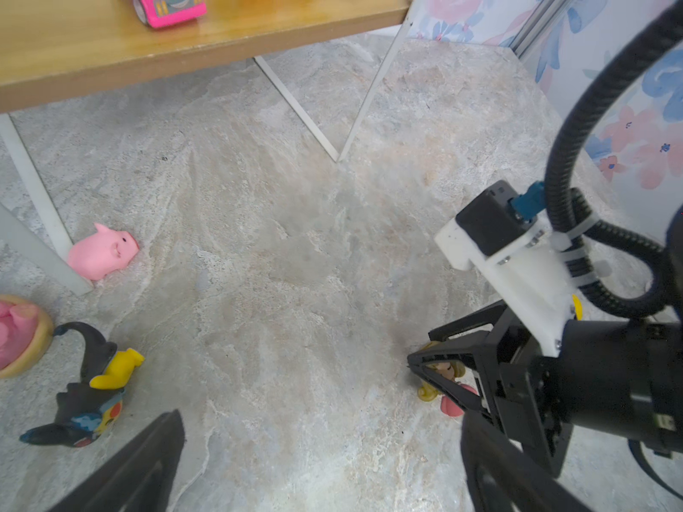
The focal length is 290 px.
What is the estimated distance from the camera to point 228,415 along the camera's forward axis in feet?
0.706

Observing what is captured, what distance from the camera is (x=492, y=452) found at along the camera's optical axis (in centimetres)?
7.8

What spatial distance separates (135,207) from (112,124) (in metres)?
0.099

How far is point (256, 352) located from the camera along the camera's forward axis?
240mm

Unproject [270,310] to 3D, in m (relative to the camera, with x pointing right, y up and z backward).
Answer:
(-0.066, -0.047, -0.259)

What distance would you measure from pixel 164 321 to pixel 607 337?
0.968ft

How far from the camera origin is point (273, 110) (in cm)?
36.1

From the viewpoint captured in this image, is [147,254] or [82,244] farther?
[147,254]

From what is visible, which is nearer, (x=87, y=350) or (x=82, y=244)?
(x=87, y=350)

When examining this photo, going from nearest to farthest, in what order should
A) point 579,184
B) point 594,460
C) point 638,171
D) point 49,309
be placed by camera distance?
point 49,309 → point 594,460 → point 579,184 → point 638,171

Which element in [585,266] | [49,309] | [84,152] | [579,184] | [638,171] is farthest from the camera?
[638,171]

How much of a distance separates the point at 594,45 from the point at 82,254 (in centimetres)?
86.0

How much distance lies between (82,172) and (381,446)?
0.357 meters

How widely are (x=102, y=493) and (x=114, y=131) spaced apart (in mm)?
333

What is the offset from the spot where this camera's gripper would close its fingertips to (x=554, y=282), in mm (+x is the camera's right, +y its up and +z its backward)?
(125, 39, -75)

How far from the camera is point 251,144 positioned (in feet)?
1.076

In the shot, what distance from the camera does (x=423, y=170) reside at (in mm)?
403

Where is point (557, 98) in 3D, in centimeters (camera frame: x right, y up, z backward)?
(45.3, 31.1, -65.5)

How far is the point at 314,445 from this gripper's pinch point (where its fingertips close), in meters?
0.163

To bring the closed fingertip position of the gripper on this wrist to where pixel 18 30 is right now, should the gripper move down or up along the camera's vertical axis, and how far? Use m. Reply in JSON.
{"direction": "up", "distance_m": 0.141}

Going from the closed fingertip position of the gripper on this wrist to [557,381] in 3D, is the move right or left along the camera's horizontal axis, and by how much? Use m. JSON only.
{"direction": "right", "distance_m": 0.130}

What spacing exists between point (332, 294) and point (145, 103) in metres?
0.286

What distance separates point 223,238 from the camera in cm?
27.2

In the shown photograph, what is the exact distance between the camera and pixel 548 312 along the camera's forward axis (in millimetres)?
170

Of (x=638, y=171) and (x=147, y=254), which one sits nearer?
(x=147, y=254)

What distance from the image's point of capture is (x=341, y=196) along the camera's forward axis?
1.112 feet

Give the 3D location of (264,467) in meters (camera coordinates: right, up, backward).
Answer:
(-0.059, -0.150, -0.210)
